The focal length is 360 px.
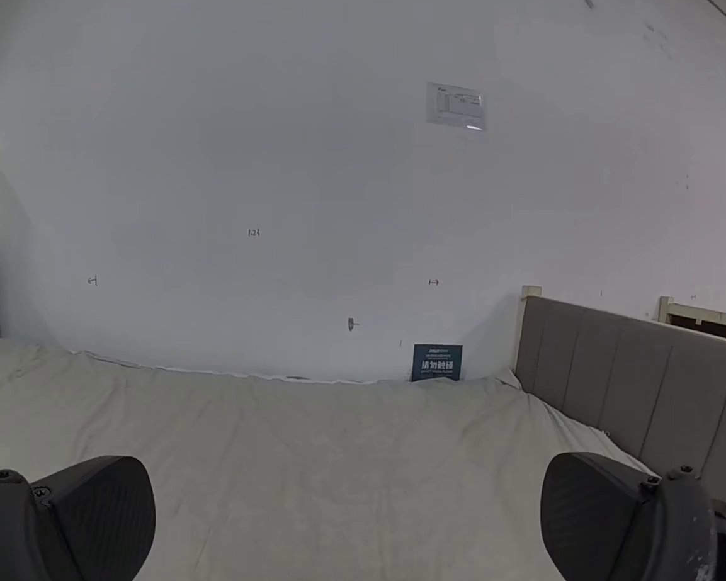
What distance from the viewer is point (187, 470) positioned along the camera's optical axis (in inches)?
20.78

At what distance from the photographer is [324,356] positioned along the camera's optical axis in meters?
1.182

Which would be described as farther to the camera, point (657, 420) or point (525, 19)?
point (525, 19)

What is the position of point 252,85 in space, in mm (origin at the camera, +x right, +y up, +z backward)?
(-381, 710, -1071)

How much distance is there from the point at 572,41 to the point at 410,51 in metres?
0.793

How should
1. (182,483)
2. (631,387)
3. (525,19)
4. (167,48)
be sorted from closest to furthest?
(182,483)
(631,387)
(167,48)
(525,19)

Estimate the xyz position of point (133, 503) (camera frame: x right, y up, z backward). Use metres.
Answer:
(-0.060, -0.056, -0.070)

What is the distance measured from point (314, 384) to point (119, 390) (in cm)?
56.7

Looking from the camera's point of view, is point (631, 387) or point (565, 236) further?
point (565, 236)

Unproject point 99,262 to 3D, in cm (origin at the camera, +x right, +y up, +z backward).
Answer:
(-96.9, 9.9, -108.0)

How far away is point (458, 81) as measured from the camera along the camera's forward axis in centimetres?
113.6

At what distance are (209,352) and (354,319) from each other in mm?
513

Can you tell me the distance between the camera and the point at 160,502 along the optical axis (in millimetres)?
430

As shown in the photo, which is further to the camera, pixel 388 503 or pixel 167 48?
pixel 167 48

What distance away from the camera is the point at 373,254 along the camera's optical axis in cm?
116.9

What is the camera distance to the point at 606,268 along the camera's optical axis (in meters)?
1.250

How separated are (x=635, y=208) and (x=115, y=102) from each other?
216.1 centimetres

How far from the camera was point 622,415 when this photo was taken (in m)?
0.597

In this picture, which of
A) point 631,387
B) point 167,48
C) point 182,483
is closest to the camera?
point 182,483

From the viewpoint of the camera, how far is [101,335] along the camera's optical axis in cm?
110.2

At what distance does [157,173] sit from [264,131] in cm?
40.7

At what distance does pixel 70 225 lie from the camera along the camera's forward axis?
1.054m

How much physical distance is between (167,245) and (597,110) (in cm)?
178.2
